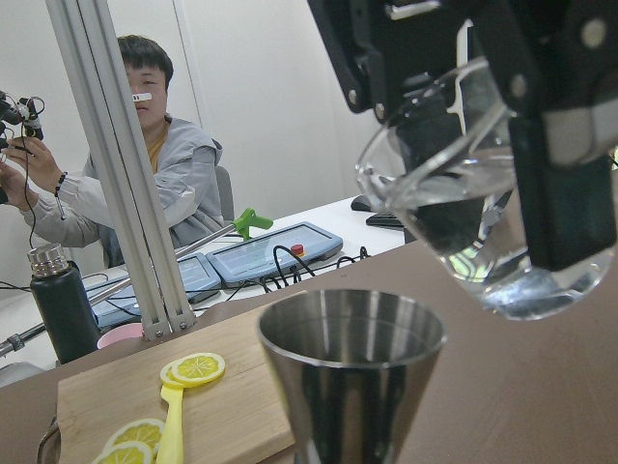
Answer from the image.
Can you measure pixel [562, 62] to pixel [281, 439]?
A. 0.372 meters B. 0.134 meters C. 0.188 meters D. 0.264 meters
A
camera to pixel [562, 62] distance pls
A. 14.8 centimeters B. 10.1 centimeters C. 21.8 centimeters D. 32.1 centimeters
B
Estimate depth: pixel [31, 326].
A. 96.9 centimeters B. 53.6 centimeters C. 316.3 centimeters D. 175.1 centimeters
A
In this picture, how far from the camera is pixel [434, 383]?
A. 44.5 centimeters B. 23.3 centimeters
A
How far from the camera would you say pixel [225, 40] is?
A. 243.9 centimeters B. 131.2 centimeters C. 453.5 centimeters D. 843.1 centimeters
A
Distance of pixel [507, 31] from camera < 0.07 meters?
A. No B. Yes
A
